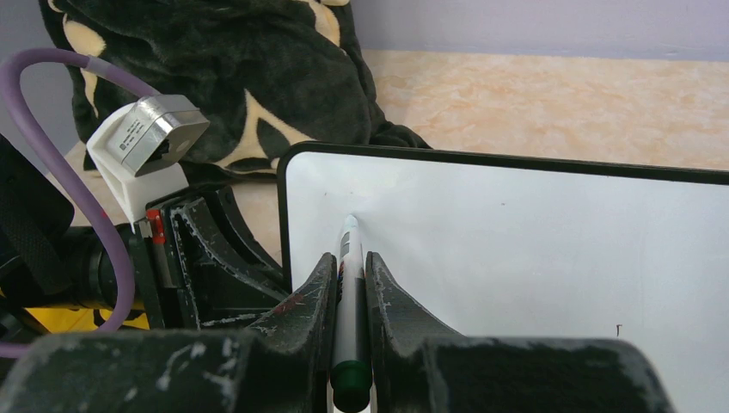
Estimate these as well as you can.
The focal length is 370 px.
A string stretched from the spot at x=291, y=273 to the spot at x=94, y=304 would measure 12.7 centimetres.
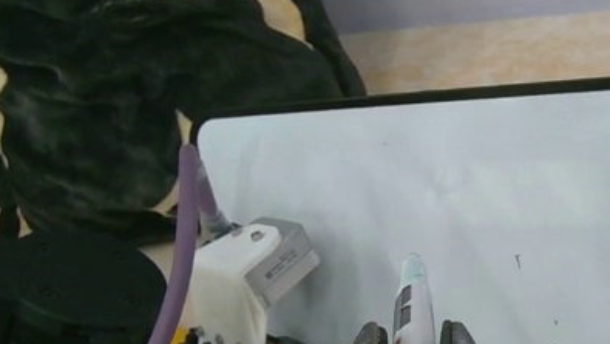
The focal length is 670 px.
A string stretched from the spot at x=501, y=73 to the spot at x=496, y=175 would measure 35.2 centimetres.
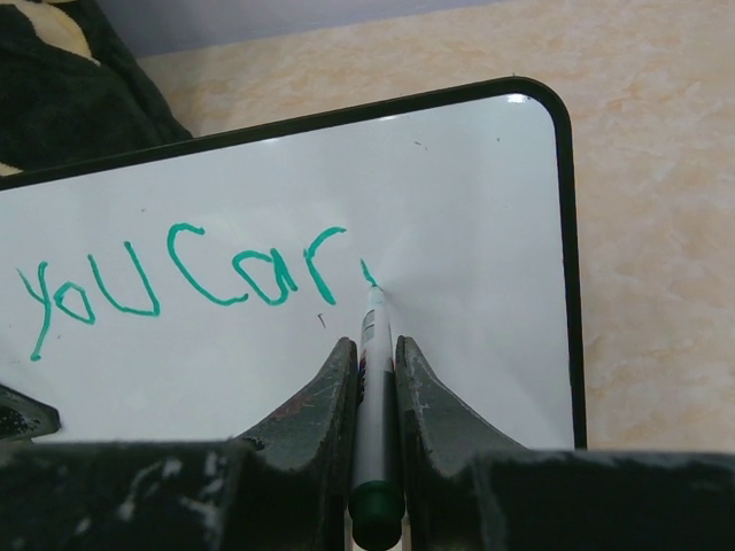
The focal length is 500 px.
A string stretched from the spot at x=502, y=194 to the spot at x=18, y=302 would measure 23.2 centimetres.
